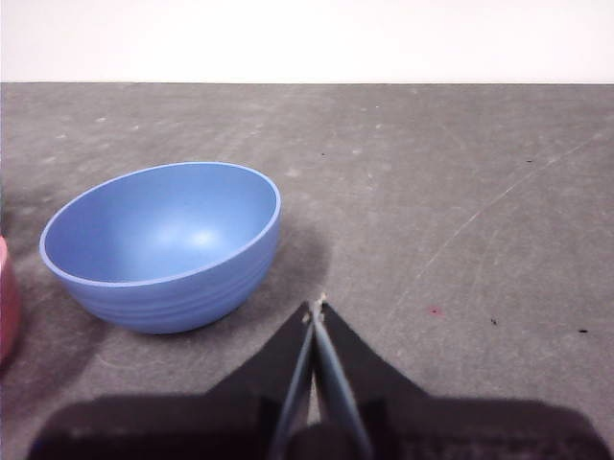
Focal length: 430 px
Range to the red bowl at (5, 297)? About 9.6 inches.
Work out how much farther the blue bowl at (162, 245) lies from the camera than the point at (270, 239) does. That's about 2.9 inches.
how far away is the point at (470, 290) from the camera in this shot The depth is 12.2 inches.
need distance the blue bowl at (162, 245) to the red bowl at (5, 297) That's roughly 4.7 inches.
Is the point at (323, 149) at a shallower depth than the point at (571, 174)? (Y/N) N.
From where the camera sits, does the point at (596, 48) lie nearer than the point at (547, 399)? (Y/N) N.
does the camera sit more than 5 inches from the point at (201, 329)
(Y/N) Y.
